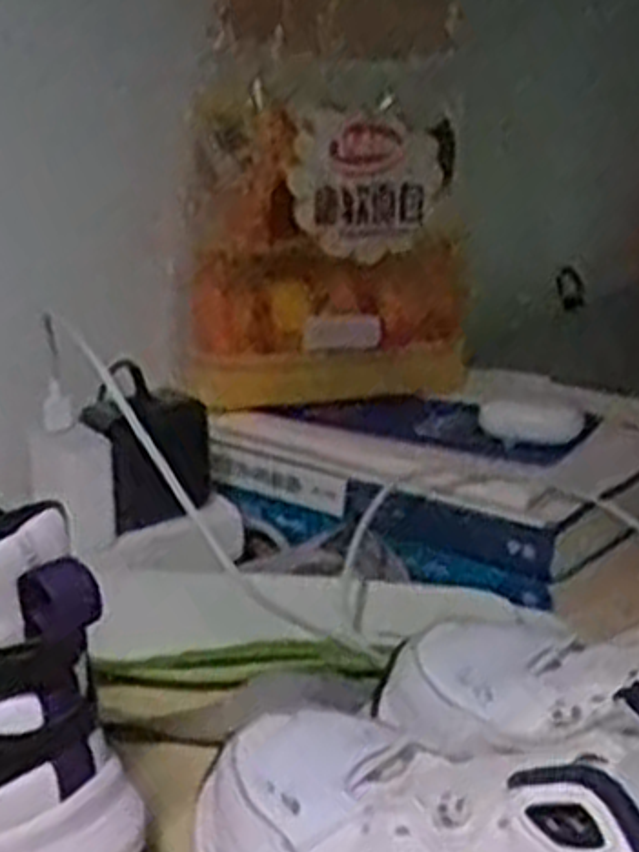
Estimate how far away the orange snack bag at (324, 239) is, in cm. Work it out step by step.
Endpoints: (313, 67), (313, 402)
True span: about 19.7 cm
Apparent span = 402 - 67 = 335 px
Focal length: about 1410 px
Distance = focal length * true span / apparent span = 1410 * 19.7 / 335 = 82.9 cm
